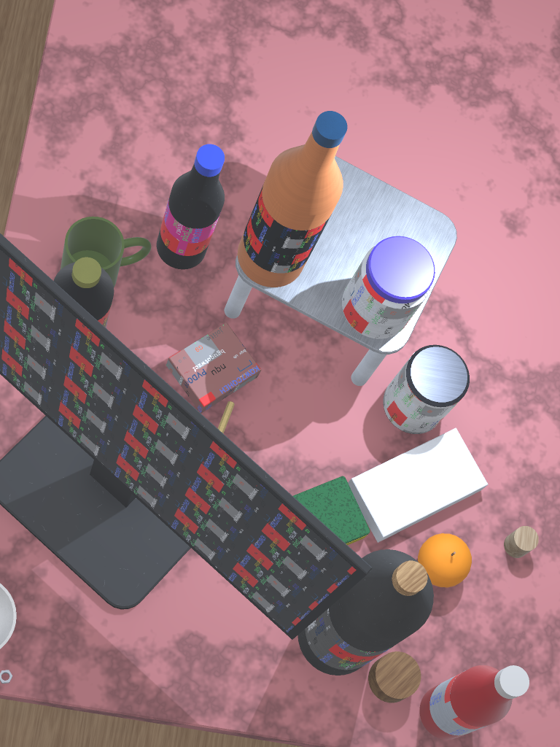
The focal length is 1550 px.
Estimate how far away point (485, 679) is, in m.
1.553
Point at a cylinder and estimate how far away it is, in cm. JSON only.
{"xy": [394, 677], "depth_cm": 168.9}
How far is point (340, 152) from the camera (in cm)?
193.2
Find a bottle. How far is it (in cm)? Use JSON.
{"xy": [294, 206], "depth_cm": 152.6}
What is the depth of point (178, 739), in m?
2.322
